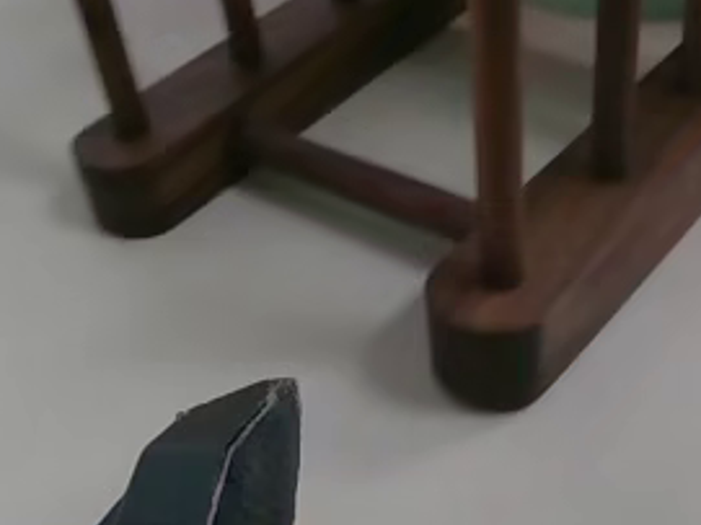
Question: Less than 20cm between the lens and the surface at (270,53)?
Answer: no

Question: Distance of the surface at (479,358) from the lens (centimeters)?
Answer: 17.5cm

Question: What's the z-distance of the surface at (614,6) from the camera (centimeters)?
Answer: 17.5cm

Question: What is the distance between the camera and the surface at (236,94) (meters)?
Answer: 0.240m

